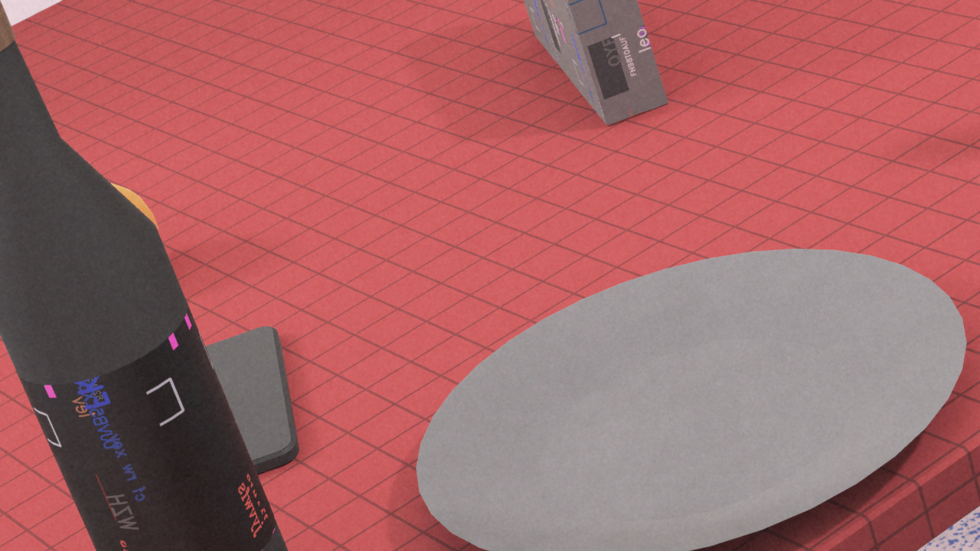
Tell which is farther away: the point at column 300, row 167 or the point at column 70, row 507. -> point at column 300, row 167
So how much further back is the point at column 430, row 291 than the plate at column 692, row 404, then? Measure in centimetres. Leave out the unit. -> 19
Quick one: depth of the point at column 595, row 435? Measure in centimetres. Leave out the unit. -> 120
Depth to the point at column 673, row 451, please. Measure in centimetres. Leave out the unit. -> 117
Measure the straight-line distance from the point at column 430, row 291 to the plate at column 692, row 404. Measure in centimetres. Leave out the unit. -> 24
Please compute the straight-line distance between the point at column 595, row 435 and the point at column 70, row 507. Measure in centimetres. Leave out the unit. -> 28
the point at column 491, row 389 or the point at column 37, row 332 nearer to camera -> point at column 37, row 332
